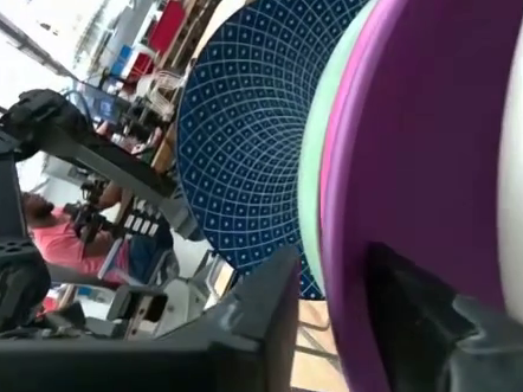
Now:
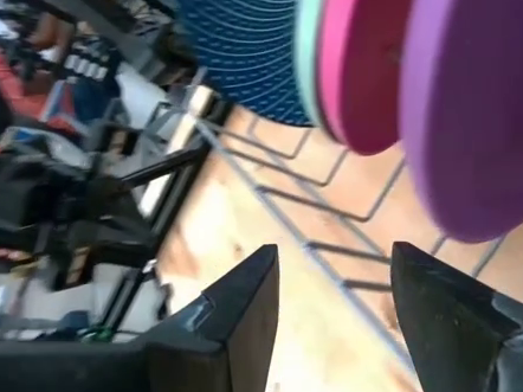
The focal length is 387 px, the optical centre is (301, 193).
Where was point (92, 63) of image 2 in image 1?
[147, 221]
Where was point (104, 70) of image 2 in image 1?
[156, 226]
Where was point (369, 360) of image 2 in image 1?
out of view
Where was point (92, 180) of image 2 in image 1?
hidden
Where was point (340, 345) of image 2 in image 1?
out of view
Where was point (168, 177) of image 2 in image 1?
hidden
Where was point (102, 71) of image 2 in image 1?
[154, 227]
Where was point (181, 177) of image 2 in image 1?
hidden
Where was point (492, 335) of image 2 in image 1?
on the gripper
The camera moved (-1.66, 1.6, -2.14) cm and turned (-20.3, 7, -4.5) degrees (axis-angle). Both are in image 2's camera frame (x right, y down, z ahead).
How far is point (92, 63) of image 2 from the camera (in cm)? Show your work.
Match in image 1: (147, 221)
Lens distortion: small
Without the rotation = (147, 221) rotated by (20.3, -7, 4.5) degrees = (84, 62)
Disparity in x = 84 - 92 = -8 px, too small to triangulate
Depth ≈ 196.9 cm
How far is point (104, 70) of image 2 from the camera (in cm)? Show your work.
Match in image 1: (156, 226)
Lens distortion: small
Without the rotation = (156, 226) rotated by (20.3, -7, 4.5) degrees = (95, 69)
Disparity in x = 95 - 104 = -9 px, too small to triangulate
Depth ≈ 200.8 cm
